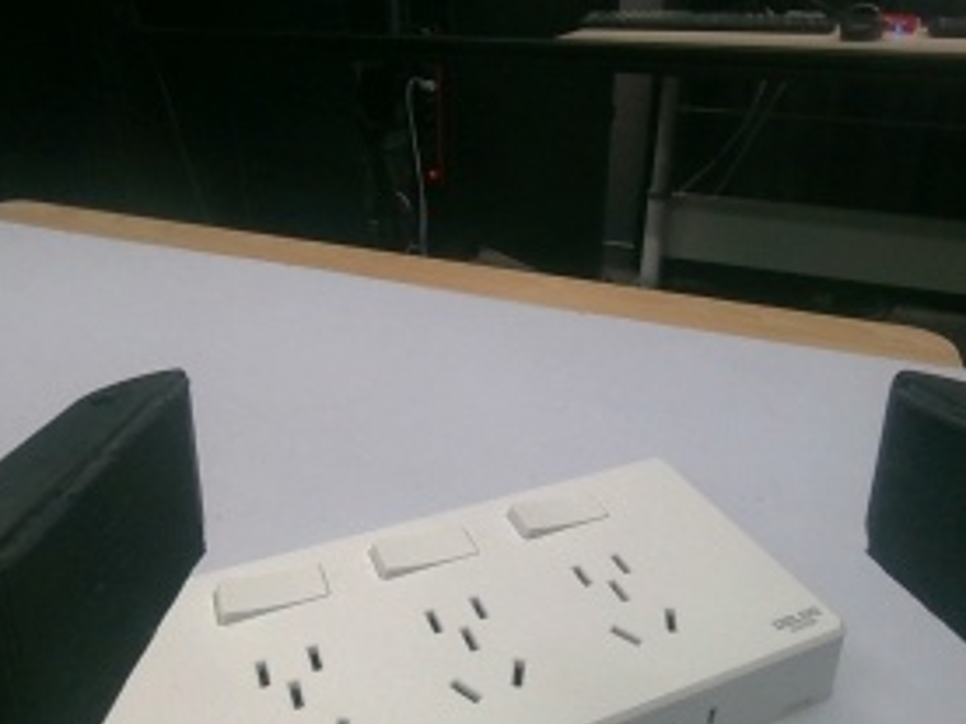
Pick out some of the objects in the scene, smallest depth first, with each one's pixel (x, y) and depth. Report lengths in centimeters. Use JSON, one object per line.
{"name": "computer mouse", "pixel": [859, 22], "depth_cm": 127.3}
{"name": "black keyboard", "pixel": [733, 22], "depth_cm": 140.5}

